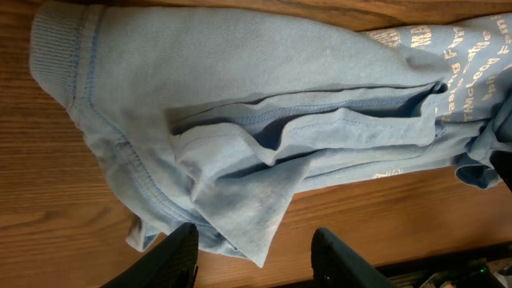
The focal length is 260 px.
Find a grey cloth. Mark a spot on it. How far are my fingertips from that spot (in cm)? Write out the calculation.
Where the fingertips would meet: at (254, 236), depth ≈ 9.5 cm
Grey cloth: at (241, 108), depth ≈ 15.5 cm
Forward = object depth - fingertip depth = 15.5 - 9.5 = 6.0 cm
Right of the fingertips ≈ -0.8 cm
Down from the fingertips ≈ -5.5 cm
Straight-line distance = sqrt(forward^2 + right^2 + down^2) = sqrt(6.0^2 + (-0.8)^2 + (-5.5)^2) = 8.2 cm
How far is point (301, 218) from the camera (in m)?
0.281
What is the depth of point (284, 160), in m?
0.187
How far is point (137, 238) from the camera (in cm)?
18.1
